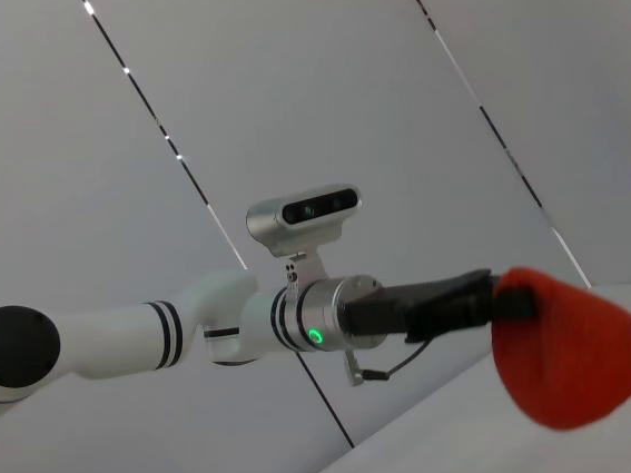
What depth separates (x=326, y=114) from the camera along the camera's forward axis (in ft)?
3.076

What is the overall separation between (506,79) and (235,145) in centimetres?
37.2

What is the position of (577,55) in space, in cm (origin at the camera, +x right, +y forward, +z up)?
(29.2, 75.8, 20.3)

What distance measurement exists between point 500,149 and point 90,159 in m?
0.568

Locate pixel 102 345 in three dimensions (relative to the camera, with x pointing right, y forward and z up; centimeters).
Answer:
(-16.2, 51.7, -8.3)

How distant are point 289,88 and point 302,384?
1.330ft

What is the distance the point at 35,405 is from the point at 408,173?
0.575 metres

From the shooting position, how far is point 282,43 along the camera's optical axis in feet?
3.051

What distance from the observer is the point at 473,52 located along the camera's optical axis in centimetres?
92.6

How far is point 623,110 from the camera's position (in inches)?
29.12

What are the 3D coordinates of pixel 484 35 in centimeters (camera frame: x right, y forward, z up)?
(22.1, 88.5, 26.4)

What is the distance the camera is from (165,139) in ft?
2.925

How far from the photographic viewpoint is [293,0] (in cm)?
93.5

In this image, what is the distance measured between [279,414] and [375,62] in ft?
1.653

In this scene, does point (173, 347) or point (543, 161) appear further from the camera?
point (543, 161)

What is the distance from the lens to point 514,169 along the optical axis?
3.215ft

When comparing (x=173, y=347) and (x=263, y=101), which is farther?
(x=263, y=101)

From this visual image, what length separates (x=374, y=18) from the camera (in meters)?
0.955

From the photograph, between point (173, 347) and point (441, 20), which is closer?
point (173, 347)

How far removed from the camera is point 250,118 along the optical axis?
3.010ft

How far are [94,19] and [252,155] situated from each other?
0.881ft
